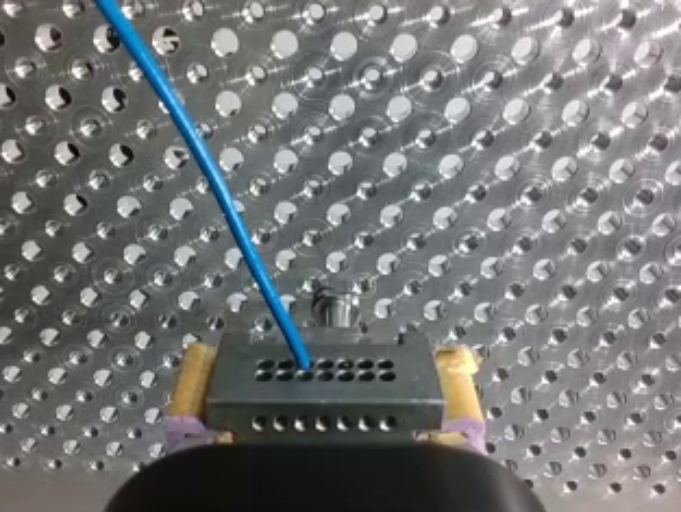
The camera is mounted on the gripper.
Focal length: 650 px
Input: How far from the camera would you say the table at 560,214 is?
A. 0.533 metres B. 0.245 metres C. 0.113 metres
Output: B
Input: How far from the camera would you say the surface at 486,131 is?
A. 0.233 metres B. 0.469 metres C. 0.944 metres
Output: A
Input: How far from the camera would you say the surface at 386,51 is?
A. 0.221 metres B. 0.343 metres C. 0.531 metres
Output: A
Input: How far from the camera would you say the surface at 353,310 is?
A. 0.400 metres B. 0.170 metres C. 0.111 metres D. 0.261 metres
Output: D
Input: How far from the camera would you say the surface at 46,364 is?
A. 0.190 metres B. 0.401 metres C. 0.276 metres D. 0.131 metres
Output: C
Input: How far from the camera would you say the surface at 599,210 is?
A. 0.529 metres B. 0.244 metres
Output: B
